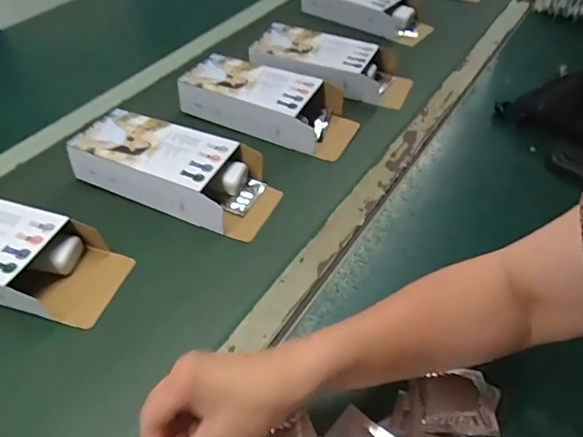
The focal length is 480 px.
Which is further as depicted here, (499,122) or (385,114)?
(385,114)

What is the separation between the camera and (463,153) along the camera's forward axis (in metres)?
0.68

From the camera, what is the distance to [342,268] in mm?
529

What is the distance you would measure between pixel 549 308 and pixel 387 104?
0.50m

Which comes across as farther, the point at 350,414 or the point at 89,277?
the point at 89,277

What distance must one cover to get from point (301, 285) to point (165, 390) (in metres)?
0.19

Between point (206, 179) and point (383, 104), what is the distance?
36.6 centimetres

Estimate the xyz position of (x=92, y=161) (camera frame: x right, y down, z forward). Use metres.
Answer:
(-0.246, -0.071, 0.590)

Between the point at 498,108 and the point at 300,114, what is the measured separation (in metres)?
0.31

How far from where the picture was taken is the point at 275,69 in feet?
2.44

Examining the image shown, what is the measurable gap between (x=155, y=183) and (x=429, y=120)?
427 mm

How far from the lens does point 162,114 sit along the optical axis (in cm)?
75.6

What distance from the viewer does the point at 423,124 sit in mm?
727

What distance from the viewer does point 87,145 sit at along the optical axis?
0.59 metres

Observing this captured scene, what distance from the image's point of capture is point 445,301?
0.38 meters

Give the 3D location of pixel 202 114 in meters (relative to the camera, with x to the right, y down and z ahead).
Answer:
(-0.134, -0.157, 0.721)

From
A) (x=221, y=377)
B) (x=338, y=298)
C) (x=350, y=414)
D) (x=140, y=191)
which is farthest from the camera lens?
(x=140, y=191)

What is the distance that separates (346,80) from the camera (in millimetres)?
772

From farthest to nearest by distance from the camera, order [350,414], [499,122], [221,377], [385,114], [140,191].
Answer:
[385,114]
[499,122]
[140,191]
[350,414]
[221,377]

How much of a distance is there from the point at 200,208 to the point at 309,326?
0.19 meters

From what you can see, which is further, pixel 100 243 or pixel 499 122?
pixel 499 122

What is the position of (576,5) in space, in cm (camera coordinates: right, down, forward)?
(62.2, -46.5, 104.3)

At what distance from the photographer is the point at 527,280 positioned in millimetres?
360
